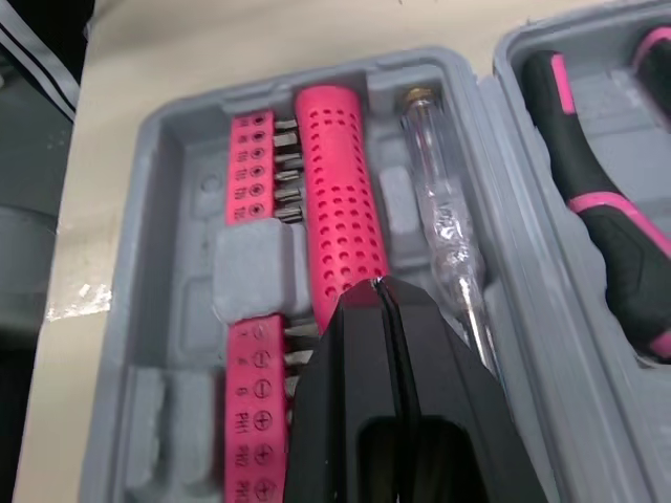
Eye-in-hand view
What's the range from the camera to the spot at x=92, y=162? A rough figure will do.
18 cm
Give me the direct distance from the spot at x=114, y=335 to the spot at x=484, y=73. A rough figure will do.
16 cm
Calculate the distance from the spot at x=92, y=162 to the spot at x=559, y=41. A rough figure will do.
19 cm
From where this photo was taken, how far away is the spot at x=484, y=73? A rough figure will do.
16 cm
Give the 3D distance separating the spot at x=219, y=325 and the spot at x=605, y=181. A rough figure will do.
12 cm
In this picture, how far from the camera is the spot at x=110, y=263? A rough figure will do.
16 cm
